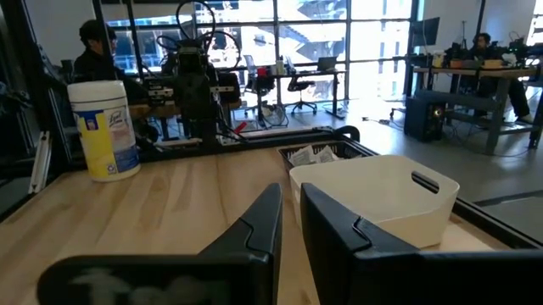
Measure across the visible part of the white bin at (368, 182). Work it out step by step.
Real size ~ 20.4 cm
Edge pixels: (291, 181), (451, 209)
Size in the image = sqrt((451 - 291)**2 + (209 - 181)**2) = 162 px
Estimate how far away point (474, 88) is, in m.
3.069
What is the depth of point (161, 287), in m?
0.036
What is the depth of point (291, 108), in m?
4.716
